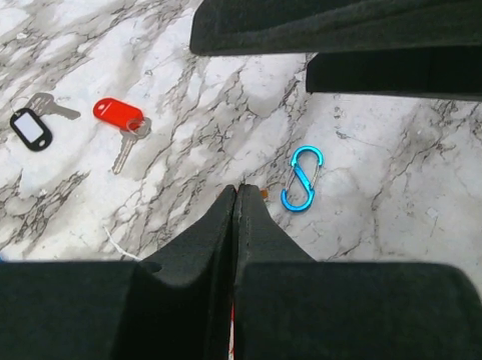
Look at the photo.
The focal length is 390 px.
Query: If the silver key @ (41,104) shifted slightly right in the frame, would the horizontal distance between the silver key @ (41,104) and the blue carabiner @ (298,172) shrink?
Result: yes
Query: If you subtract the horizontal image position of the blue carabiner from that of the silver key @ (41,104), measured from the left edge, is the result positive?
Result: no
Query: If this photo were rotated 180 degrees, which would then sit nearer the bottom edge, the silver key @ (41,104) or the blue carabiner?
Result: the silver key
